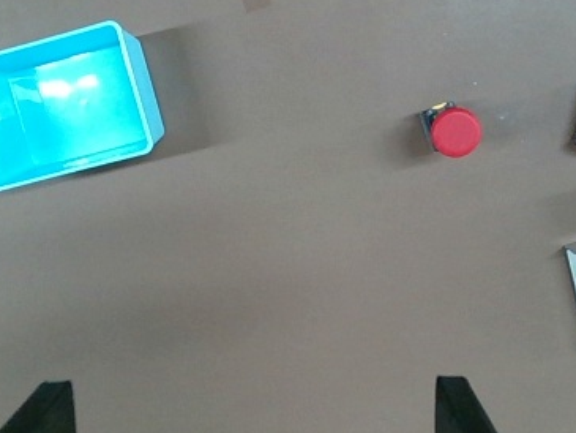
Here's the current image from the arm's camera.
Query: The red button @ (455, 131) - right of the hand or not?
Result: Yep.
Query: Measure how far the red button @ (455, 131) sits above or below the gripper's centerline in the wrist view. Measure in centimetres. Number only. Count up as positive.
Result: 5.8
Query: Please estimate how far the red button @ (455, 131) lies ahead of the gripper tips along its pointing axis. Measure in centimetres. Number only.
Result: 31.3
